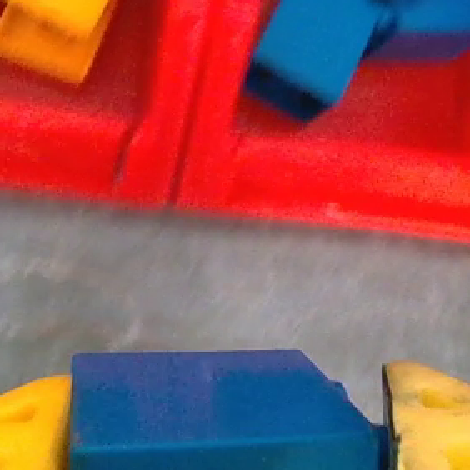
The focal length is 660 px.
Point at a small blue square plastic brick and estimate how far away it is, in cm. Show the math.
Pixel: (324, 22)
Endpoints: (270, 19), (355, 68)
Size in the image = √((355 - 270)² + (68 - 19)²) = 98 px
Real size ≈ 3.2 cm
Distance = focal length × real size / size in the image = 660 × 3.2 / 98 = 21.6 cm
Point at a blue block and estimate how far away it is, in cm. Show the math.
Pixel: (212, 455)
Endpoints: (69, 457), (377, 457)
Size in the image = 377 - 69 = 308 px
Real size ≈ 3.5 cm
Distance = focal length × real size / size in the image = 660 × 3.5 / 308 = 7.5 cm
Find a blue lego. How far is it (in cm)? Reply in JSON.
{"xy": [445, 14], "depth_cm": 22.2}
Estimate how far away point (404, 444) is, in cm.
6.9
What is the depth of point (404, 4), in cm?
21.9
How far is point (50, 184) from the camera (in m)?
0.185
